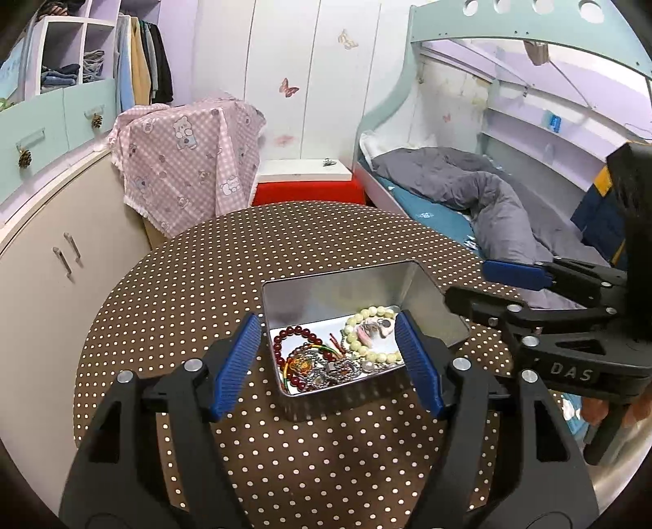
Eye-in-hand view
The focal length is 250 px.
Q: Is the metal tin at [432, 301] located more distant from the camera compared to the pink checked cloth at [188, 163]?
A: No
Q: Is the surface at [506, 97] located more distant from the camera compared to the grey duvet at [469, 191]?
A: Yes
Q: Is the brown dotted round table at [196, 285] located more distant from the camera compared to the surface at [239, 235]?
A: No
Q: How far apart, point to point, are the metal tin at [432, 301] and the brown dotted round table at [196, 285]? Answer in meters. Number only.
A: 0.246
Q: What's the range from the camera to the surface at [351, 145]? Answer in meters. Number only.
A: 1.620
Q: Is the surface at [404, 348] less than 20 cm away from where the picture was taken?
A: Yes
